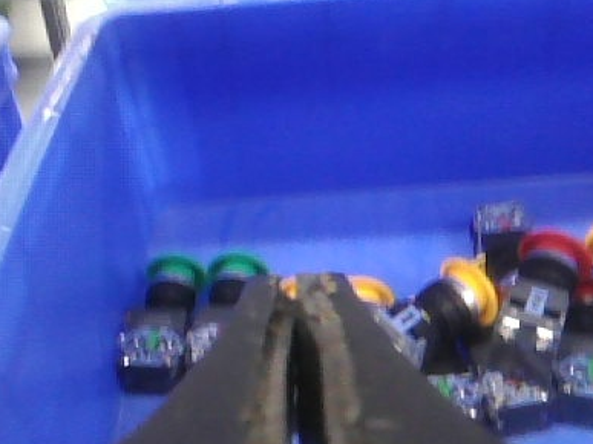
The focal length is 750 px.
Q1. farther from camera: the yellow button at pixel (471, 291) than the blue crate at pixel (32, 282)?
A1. yes

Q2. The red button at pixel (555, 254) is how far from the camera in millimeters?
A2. 403 millimetres

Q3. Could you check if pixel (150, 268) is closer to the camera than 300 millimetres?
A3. no

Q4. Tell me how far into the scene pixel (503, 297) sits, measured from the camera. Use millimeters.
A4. 400 millimetres

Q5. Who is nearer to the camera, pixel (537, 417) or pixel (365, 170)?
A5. pixel (537, 417)

